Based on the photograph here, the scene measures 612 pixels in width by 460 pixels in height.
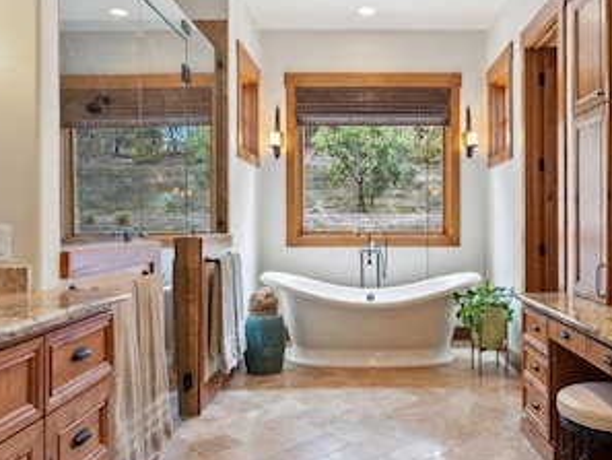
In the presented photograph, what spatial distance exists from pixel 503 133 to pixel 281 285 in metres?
2.19

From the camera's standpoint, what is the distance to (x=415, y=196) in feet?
18.8

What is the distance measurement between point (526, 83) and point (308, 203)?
239 cm

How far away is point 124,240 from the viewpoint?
2.71 m

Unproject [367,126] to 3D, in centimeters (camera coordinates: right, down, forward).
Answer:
(60, -97, 575)

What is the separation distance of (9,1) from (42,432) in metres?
1.30

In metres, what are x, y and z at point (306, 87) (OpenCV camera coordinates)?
(0.02, -1.31, 5.67)

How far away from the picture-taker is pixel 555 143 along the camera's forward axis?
4064 millimetres

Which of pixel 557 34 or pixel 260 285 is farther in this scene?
pixel 260 285

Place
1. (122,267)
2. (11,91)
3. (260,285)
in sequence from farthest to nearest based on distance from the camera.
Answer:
(260,285) → (122,267) → (11,91)

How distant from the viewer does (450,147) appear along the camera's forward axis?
563cm

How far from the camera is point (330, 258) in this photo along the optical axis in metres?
5.66

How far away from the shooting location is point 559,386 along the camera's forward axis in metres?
2.69

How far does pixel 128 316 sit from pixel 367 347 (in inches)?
101

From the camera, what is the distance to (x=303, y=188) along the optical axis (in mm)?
5805

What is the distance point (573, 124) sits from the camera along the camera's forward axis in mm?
3082

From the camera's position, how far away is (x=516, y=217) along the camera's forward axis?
437 cm

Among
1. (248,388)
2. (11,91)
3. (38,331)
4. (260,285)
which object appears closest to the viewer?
(38,331)

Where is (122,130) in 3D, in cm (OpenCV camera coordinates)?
(-77, -42, 270)

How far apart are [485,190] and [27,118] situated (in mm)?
4361

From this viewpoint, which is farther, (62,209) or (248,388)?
(248,388)

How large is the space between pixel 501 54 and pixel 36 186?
391cm

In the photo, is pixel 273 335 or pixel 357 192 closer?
pixel 273 335
